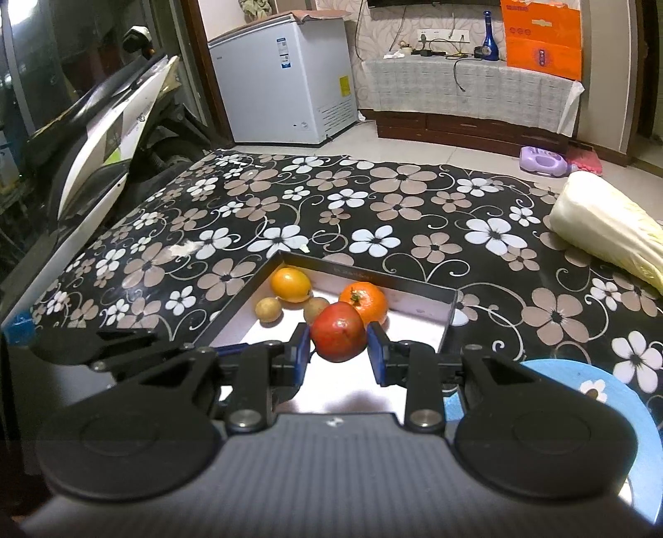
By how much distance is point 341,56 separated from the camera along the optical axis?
1774mm

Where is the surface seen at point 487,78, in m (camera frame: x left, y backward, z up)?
(-0.769, -1.239, 0.900)

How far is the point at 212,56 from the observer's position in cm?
175.2

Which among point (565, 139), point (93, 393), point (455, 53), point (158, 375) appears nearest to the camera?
point (158, 375)

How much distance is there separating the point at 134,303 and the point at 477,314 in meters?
0.400

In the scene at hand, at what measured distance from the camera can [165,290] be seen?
348mm

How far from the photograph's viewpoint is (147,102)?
0.911 metres

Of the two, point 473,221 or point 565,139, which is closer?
point 473,221

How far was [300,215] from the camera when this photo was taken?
16.77 inches

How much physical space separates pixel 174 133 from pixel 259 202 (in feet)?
3.457

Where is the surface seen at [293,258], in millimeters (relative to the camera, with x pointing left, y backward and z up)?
(41, -297, -4)

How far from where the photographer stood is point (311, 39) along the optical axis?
1489 mm

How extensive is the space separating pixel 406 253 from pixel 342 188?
0.180 m

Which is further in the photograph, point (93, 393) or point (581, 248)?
point (581, 248)

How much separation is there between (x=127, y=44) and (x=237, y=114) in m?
1.187

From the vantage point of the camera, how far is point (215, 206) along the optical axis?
49.6 cm

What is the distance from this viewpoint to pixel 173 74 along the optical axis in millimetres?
999

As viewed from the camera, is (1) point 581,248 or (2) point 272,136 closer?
(1) point 581,248

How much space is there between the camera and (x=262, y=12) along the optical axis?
1.815 meters

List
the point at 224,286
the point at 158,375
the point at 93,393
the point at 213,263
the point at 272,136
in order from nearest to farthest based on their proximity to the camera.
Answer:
1. the point at 158,375
2. the point at 93,393
3. the point at 224,286
4. the point at 213,263
5. the point at 272,136

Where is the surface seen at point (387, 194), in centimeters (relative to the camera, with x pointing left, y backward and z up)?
(-7.2, -43.1, 8.6)

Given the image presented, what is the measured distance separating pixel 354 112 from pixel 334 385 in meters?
2.200

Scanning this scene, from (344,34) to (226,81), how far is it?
899 millimetres
